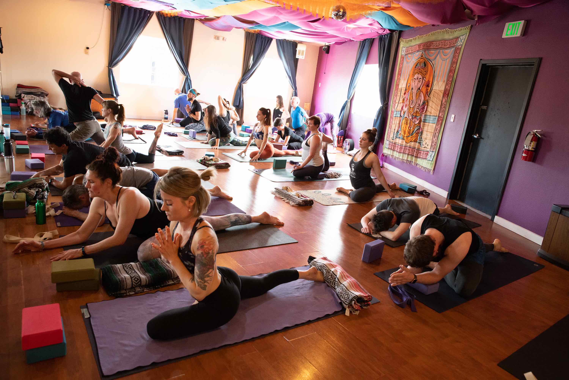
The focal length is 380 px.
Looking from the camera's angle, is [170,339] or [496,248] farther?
[496,248]

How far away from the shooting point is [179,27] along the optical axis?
965cm

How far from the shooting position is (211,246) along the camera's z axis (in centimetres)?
183

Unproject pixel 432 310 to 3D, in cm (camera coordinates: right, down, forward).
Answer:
(108, 88, 275)

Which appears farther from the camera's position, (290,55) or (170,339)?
(290,55)

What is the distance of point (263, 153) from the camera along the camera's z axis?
6961mm

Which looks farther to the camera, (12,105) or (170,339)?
(12,105)

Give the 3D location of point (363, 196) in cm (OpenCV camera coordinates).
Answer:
(109, 9, 515)

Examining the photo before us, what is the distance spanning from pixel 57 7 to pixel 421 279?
954 cm

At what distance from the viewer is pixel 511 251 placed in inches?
161

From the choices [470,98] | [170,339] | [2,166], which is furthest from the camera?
[470,98]

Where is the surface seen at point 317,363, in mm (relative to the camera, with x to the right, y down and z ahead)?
(183, 950, 2061)

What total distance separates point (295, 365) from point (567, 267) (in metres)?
3.28

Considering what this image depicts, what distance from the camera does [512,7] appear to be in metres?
4.96

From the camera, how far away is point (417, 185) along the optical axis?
6727 mm

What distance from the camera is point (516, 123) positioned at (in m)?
4.95

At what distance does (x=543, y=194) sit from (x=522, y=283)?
1657mm

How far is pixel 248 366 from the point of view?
6.44ft

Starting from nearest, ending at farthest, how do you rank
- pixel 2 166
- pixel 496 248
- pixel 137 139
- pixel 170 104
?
pixel 496 248 < pixel 2 166 < pixel 137 139 < pixel 170 104

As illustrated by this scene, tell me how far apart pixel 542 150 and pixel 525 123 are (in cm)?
44

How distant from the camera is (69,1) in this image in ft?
27.9

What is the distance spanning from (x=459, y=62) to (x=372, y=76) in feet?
10.4

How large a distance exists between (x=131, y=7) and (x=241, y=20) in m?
2.98
